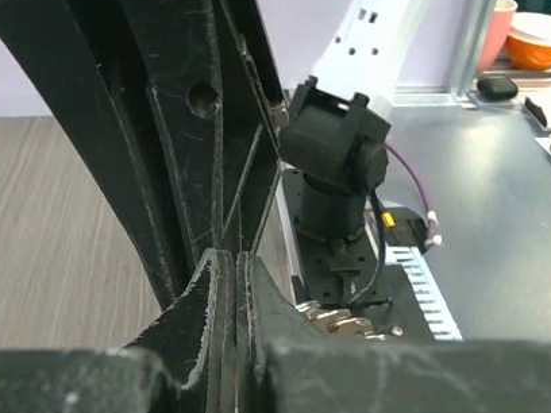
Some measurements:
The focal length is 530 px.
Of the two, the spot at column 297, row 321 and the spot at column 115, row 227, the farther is the spot at column 115, row 227.
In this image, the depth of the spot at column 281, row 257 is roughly 19.6 inches.
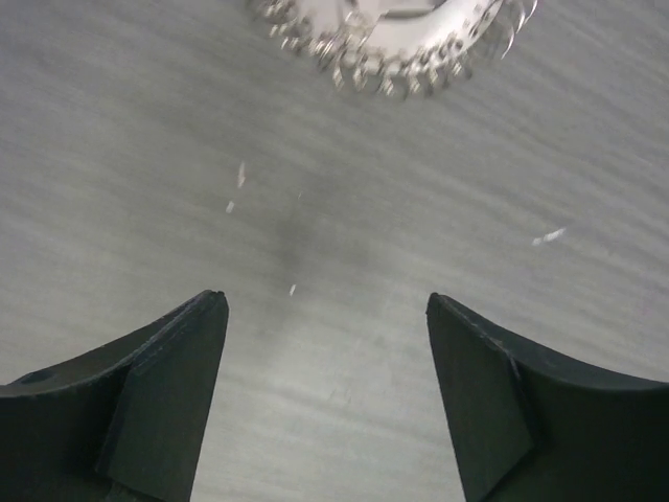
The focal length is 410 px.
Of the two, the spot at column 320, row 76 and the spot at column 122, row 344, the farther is the spot at column 320, row 76.
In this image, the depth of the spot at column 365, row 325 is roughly 9.3 inches.
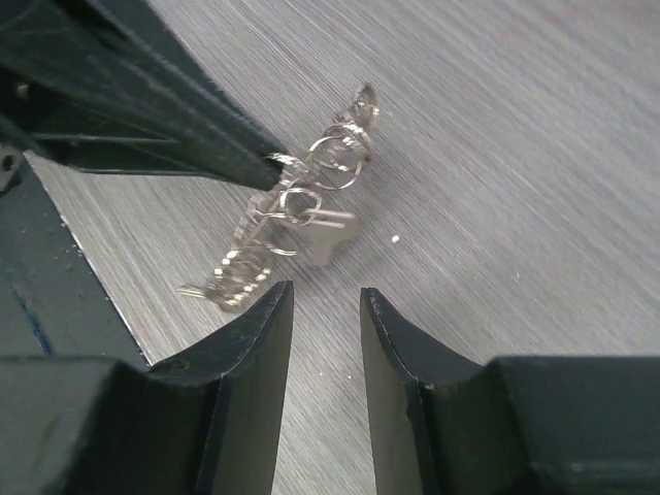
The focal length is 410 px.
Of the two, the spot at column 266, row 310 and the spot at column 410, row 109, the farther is the spot at column 410, row 109.
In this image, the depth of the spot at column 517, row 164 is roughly 10.8 inches.
